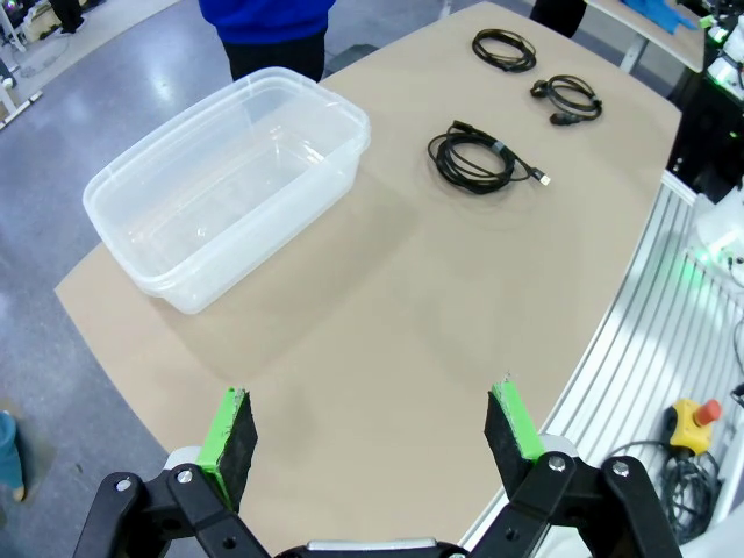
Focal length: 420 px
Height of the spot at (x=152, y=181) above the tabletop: 6 cm.
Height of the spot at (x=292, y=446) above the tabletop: 0 cm.
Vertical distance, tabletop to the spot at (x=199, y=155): 4 cm.
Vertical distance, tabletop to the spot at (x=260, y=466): 0 cm.
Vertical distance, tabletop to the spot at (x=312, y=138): 3 cm.
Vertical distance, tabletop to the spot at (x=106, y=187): 10 cm.
